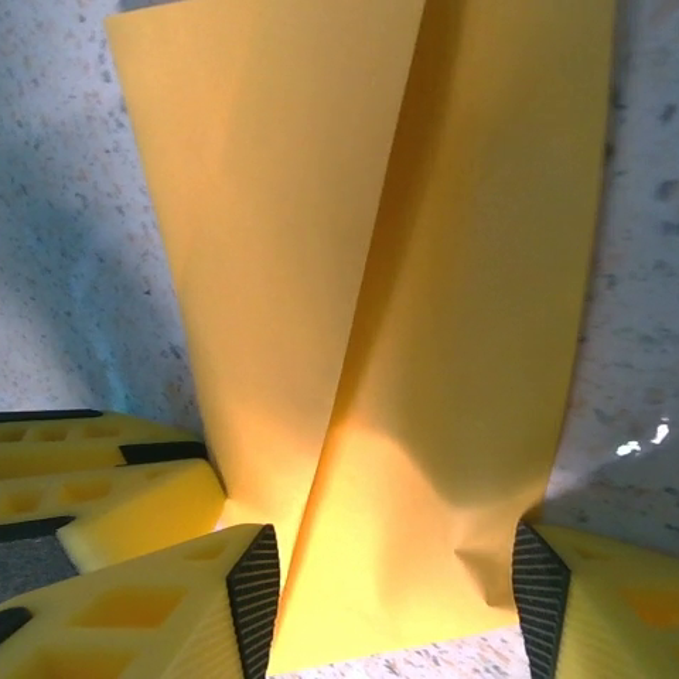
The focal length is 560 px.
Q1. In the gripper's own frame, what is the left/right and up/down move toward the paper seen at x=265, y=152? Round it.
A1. 2cm left and 6cm up

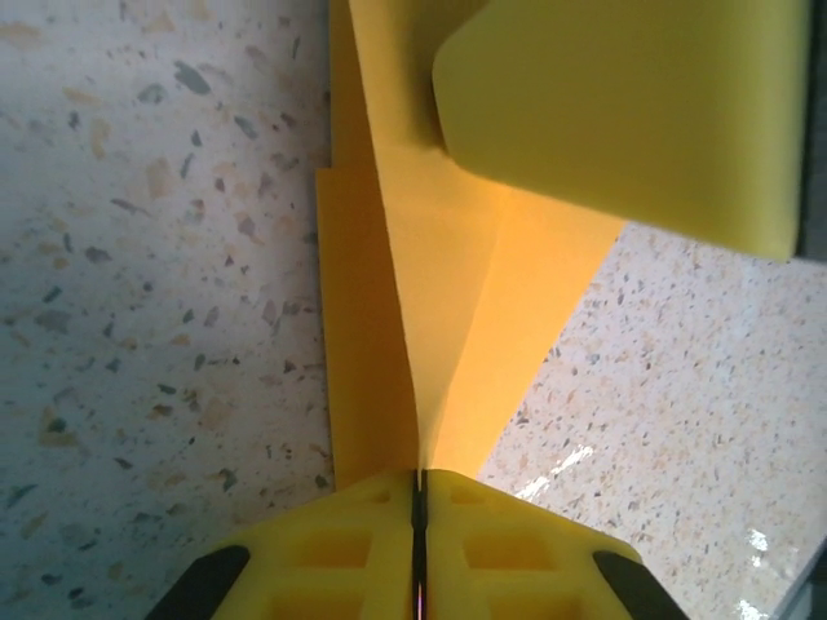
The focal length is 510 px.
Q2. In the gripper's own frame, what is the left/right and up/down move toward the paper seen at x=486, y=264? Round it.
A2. 1cm right and 3cm up

